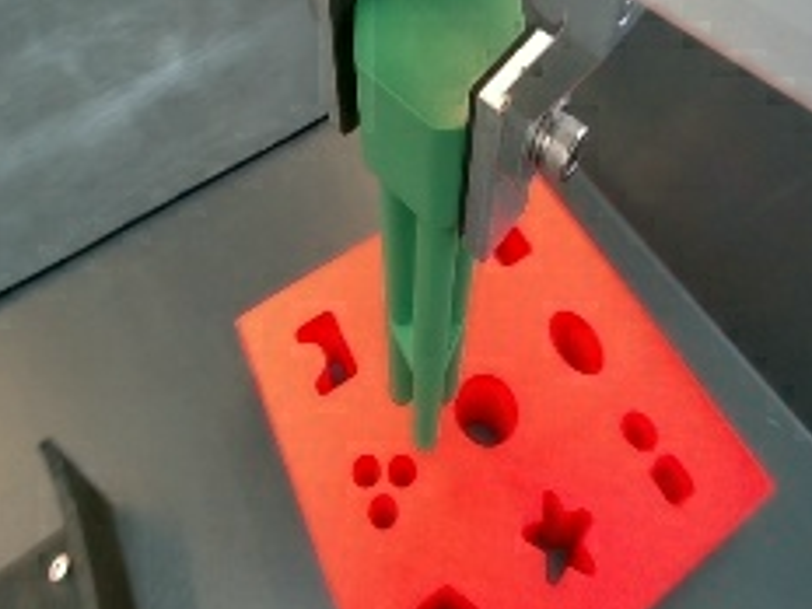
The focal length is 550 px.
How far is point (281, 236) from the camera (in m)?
0.447
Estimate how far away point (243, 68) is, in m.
0.481
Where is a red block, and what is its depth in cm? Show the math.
Pixel: (582, 470)
Opposite edges: (322, 563), (649, 322)
Size in the image = sqrt((649 - 322)^2 + (563 - 322)^2) = 406 px
Actual size: about 22.4 cm
Depth = focal length * actual size / size in the image = 550 * 22.4 / 406 = 30.3 cm
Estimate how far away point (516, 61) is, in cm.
10.9
